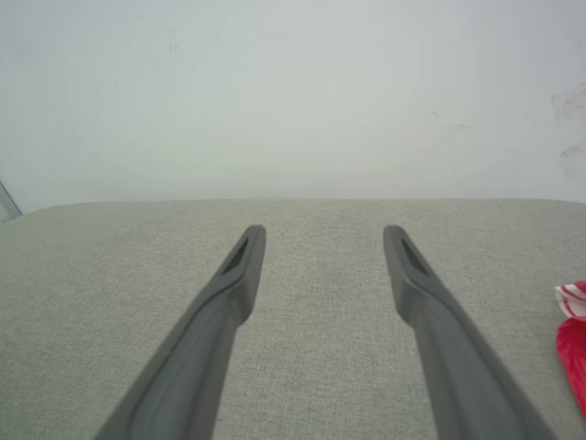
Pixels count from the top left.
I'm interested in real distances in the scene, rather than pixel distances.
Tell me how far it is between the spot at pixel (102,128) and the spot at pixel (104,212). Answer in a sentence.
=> As the crow flies, the spot at pixel (102,128) to the spot at pixel (104,212) is 28.0 cm.
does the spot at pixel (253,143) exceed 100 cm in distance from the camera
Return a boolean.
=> false
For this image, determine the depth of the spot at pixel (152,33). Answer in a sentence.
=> The spot at pixel (152,33) appears at a camera distance of 59.2 cm.
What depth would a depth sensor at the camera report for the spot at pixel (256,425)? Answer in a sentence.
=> From where the picture was taken, the spot at pixel (256,425) is about 21.1 cm away.
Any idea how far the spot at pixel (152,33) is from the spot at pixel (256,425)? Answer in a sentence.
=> Between the spot at pixel (152,33) and the spot at pixel (256,425), the distance is 68.0 cm.
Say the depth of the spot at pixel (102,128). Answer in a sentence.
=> The camera sees the spot at pixel (102,128) at a depth of 73.7 cm.
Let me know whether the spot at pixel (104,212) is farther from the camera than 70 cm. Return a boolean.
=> false
